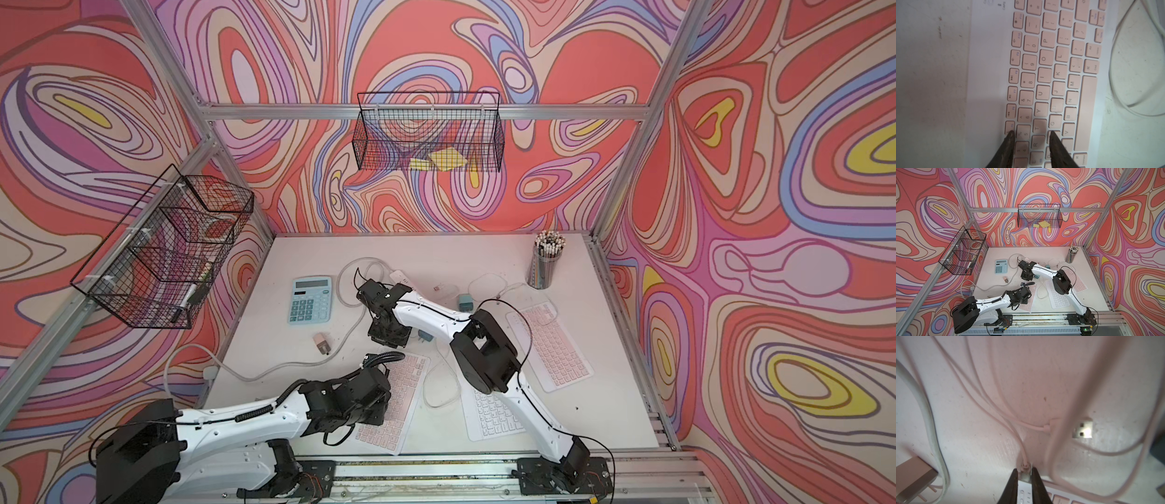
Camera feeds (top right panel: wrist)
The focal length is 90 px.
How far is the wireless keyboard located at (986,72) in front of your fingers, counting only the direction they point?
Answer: About 2.1 cm, forward only.
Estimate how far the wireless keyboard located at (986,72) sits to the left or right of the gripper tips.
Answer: 4.2 cm to the left to line up with the wireless keyboard located at (986,72).
